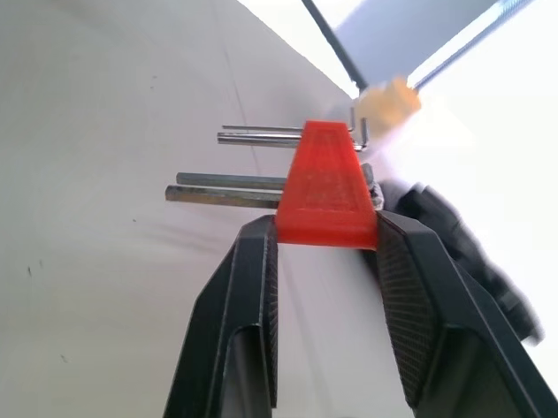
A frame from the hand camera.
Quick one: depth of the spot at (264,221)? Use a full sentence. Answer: The range from the camera to the spot at (264,221) is 3.6 in.
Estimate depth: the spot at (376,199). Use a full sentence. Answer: From where the picture was taken, the spot at (376,199) is about 4.2 in away.
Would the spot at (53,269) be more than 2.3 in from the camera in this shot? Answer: yes
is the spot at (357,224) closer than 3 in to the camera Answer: no
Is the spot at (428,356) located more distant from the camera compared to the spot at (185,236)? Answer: no
